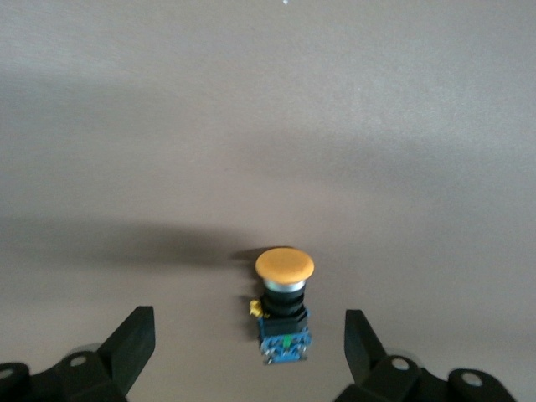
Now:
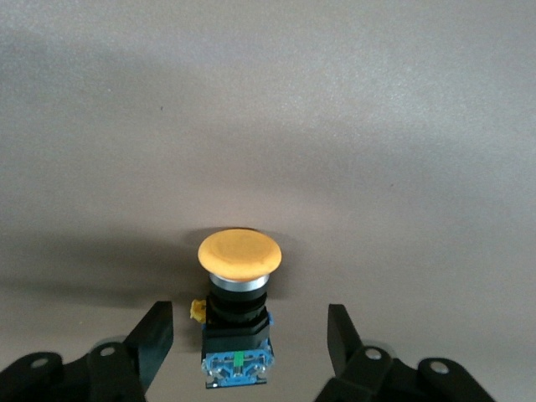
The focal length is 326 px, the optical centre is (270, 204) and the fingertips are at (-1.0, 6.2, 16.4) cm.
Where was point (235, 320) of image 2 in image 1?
[284, 312]
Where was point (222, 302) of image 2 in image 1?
[273, 300]
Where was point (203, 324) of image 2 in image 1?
[260, 317]
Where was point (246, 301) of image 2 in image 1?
[290, 298]
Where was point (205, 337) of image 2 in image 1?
[262, 326]
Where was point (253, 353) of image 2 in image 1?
[297, 336]
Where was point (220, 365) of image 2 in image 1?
[274, 346]
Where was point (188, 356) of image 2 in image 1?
[250, 343]
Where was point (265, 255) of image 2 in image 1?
[303, 266]
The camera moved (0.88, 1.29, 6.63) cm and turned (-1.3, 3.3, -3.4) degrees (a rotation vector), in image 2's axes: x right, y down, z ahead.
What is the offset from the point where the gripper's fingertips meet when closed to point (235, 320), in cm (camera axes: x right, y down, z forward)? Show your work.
In image 1: (284, 312)
Lens distortion: small
Without the rotation = (284, 312) rotated by (1.3, -3.3, 3.4) degrees = (259, 304)
Parallax in x = 259 - 235 = 24 px
Pixels from centre = 259 - 270 = -11 px
Depth = (focal length · move right - pixels from centre · move ahead) / parallax = (326 · 0.88 - (-11) · 6.63) / 24 = (286.88 - (-72.93)) / 24 = 359.81 / 24 = 15.0 cm
Right of the camera = (x - centre x) · depth / focal length = (235 - 270) · 15.0 / 326 = -1.6 cm
Down from the camera = (y - centre y) · depth / focal length = (320 - 204) · 15.0 / 326 = 5.3 cm
Offset = (right, down, depth) - fingertips = (-1.6, 5.3, 15.0) - (-1.0, 6.2, 16.4) = (-0.6, -0.9, -1.4) cm
Between the fingers? yes
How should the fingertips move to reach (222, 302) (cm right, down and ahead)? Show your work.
In image 1: (273, 300)
Lens distortion: small
Without the rotation = (273, 300) rotated by (1.3, -3.3, 3.4) degrees = (249, 292)
Parallax in x = 249 - 222 = 27 px
Pixels from centre = 249 - 270 = -21 px
Depth = (focal length · move right - pixels from centre · move ahead) / parallax = (326 · 0.88 - (-21) · 6.63) / 27 = (286.88 - (-139.23)) / 27 = 426.11 / 27 = 15.8 cm
Right of the camera = (x - centre x) · depth / focal length = (222 - 270) · 15.8 / 326 = -2.3 cm
Down from the camera = (y - centre y) · depth / focal length = (302 - 204) · 15.8 / 326 = 4.7 cm
Offset = (right, down, depth) - fingertips = (-2.3, 4.7, 15.8) - (-1.0, 6.2, 16.4) = (-1.3, -1.5, -0.6) cm
Between the fingers? maybe
